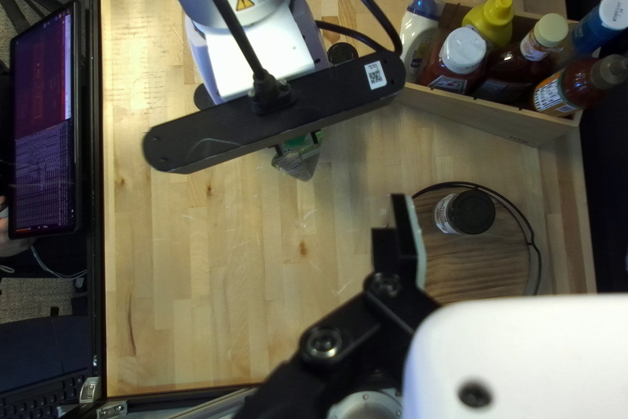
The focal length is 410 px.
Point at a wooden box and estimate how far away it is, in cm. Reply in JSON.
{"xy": [512, 122], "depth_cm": 58.9}
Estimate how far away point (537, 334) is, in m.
0.073
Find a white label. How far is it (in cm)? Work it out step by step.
Position in the image: (444, 83)
Endpoints: (432, 81), (465, 87)
Apparent size = √((465 - 432)² + (87 - 81)²) = 34 px
True size ≈ 4.8 cm
Distance from the camera = focal length · true size / apparent size = 410 · 4.8 / 34 = 57.9 cm
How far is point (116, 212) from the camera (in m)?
0.632
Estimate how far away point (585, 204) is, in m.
0.660
